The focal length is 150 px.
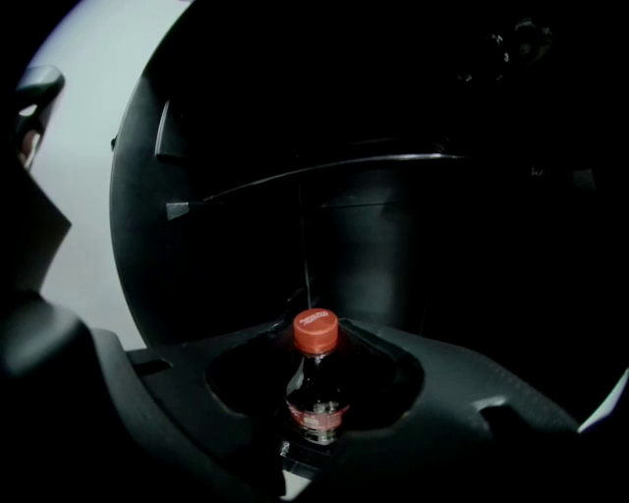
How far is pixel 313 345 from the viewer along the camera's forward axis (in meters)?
0.081

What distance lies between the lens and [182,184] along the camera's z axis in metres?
0.104

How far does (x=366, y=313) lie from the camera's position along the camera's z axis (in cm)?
28.3

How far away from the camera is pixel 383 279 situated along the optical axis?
0.841 ft

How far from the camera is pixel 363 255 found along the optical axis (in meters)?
0.266

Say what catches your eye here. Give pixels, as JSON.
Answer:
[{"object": "shelf", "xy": [323, 173]}, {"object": "dark drink bottle", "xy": [317, 388]}, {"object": "red cap", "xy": [315, 330]}, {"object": "fridge", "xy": [393, 227]}]

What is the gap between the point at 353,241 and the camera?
268 mm

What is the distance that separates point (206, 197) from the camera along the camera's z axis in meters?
0.126

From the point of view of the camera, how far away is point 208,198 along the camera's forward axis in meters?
0.125
